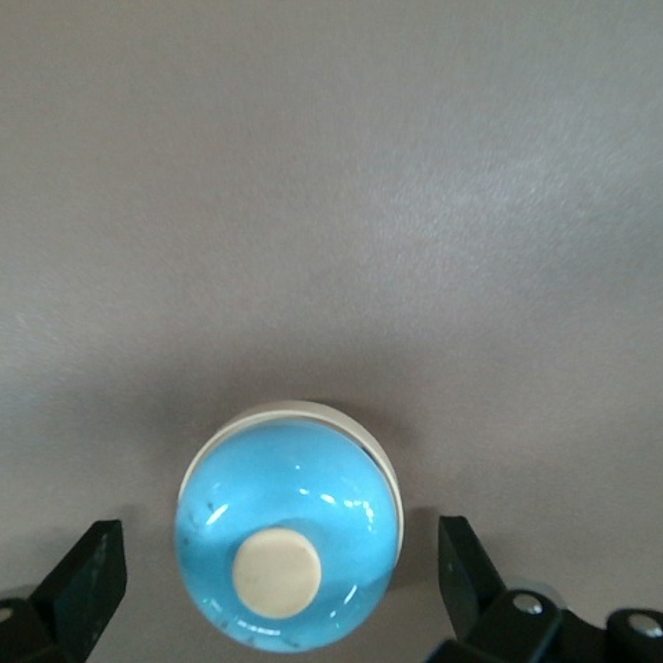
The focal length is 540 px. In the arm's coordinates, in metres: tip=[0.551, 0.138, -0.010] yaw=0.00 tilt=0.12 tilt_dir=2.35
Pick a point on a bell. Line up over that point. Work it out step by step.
Bell: pixel (287, 544)
Going straight down, the gripper lands at: (281, 528)
Gap right in the image ≈ 0.007 m
Gap up in the image ≈ 0.013 m (as if seen from straight overhead; perspective puts the point's pixel below the landing spot)
Image right, in the arm's axes = (cos(yaw), sin(yaw)) = (cos(0.00), sin(0.00)) = (1.000, 0.000)
Image up, in the arm's axes = (-sin(yaw), cos(yaw)) = (0.000, 1.000)
Move = gap right × image right + gap up × image up = 0.007 × (1.000, 0.000) + 0.013 × (0.000, 1.000) = (0.007, 0.013) m
Target = tip + move = (0.551, 0.138) + (0.007, 0.013) = (0.558, 0.151) m
Length of the move = √(0.007² + 0.013²) = 0.015 m
Lined up to begin with (within 0.02 m)? 0.015 < 0.02, so yes
